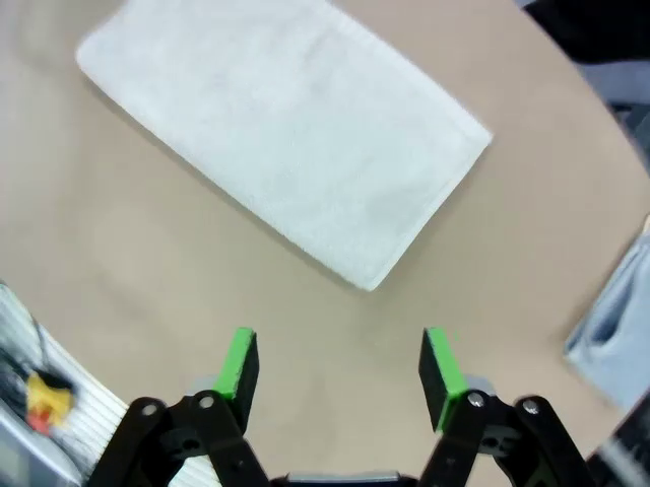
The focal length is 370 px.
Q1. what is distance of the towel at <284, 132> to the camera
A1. 295 millimetres.

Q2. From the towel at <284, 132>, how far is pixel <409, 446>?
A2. 348 millimetres.

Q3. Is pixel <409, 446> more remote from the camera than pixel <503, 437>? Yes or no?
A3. Yes.

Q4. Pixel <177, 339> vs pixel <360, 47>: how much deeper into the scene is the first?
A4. 60 millimetres.

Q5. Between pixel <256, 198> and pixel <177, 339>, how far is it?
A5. 162 millimetres.

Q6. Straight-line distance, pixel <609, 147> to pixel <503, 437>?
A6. 358 millimetres.

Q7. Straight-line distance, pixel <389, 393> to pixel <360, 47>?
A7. 324 millimetres.

